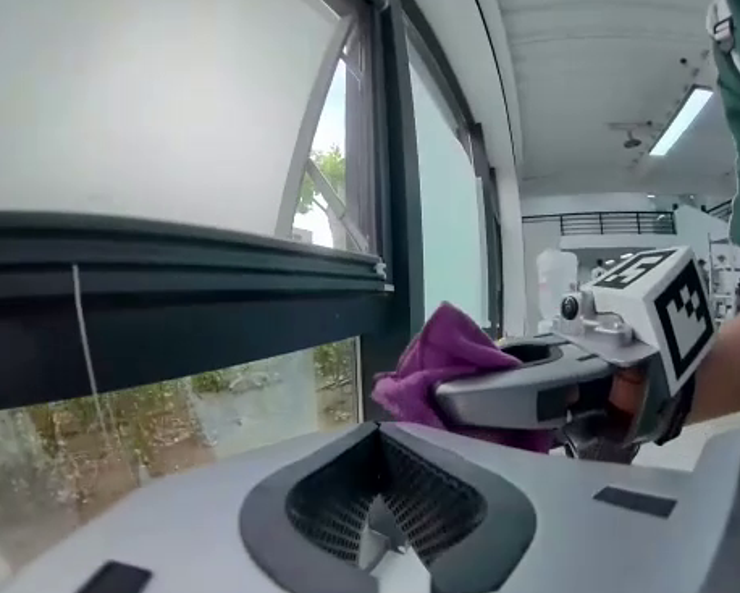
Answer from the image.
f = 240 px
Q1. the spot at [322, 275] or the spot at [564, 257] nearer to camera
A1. The spot at [322, 275] is closer.

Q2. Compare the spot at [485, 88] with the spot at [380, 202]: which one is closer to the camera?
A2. Pretty sure it's the spot at [380, 202].

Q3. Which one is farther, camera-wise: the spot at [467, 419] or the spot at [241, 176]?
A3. The spot at [241, 176], it's more distant.

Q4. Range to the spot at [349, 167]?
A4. About 43.5 cm.

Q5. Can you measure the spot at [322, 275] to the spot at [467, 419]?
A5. I'd say 24.5 cm.

